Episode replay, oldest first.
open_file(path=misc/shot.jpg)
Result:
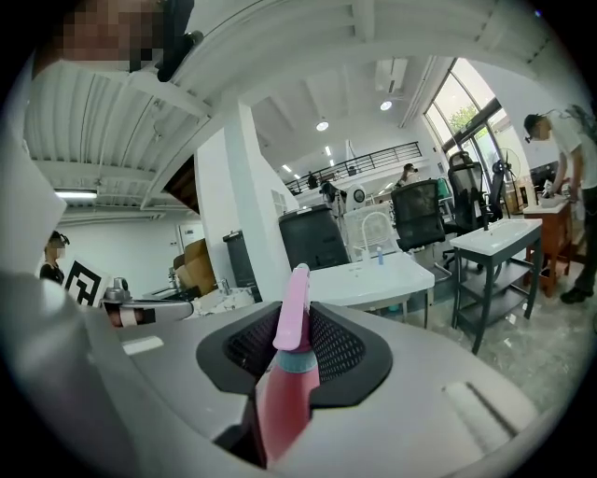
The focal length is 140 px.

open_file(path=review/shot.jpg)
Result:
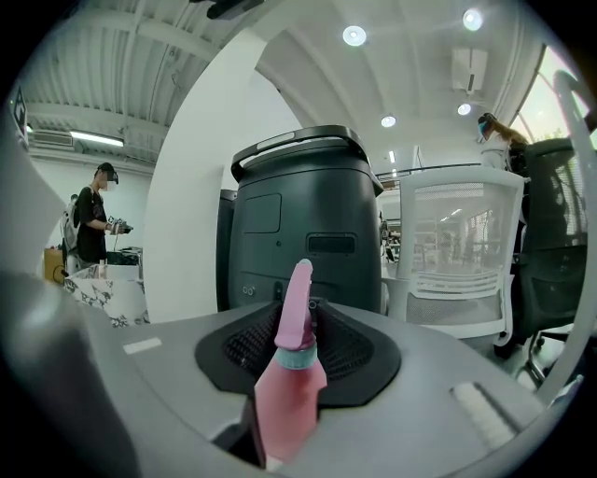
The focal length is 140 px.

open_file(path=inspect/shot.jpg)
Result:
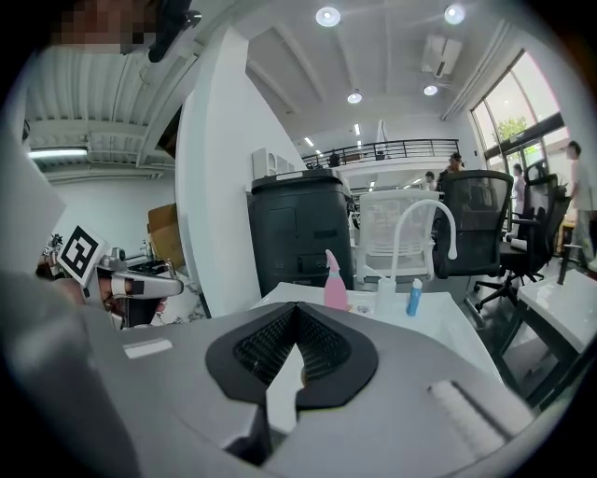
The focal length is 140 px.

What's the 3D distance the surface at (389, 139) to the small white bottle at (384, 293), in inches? 246.4
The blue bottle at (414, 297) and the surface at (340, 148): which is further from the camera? surface at (340, 148)
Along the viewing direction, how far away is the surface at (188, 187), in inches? 21.7
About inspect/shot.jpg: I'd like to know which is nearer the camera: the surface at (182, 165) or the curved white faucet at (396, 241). curved white faucet at (396, 241)
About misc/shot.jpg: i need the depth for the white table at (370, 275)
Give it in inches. 28.6
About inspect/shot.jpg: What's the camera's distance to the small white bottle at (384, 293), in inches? 14.8
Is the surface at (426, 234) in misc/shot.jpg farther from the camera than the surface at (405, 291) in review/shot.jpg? Yes
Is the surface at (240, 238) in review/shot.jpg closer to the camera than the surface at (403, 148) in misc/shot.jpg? Yes
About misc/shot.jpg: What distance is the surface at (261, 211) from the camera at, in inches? 39.8
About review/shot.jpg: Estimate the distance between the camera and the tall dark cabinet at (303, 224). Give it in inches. 14.8
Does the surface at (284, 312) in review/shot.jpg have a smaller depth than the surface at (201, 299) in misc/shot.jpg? Yes
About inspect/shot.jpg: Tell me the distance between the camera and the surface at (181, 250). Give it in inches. 50.2
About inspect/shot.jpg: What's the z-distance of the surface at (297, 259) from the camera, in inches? 29.1
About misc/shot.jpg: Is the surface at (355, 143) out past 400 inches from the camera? No
